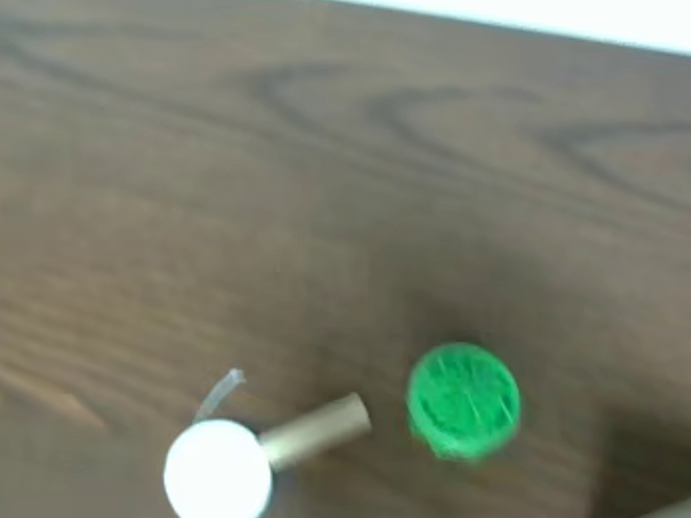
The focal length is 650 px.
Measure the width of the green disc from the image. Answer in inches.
2.1
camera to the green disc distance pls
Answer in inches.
12.1
